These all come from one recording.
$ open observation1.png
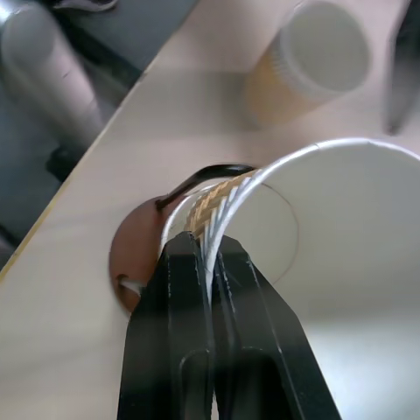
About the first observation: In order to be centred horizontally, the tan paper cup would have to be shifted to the left.
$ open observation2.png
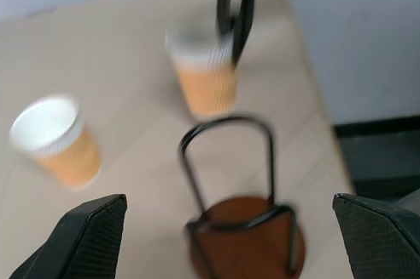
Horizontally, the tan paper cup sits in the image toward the left.
